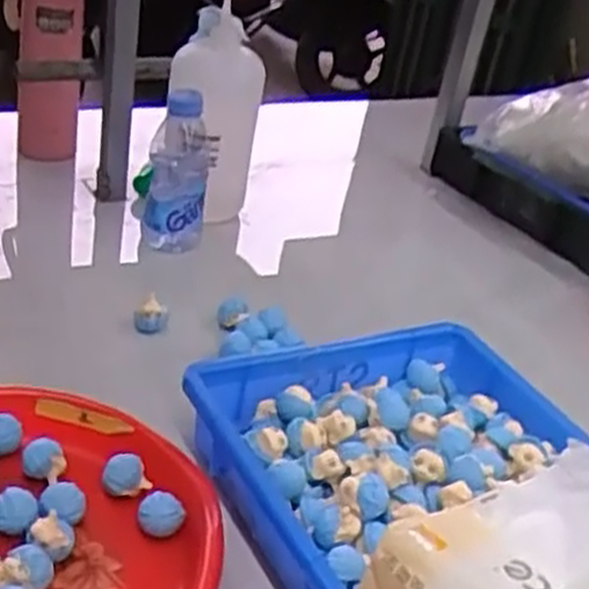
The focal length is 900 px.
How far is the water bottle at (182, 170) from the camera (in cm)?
86.3
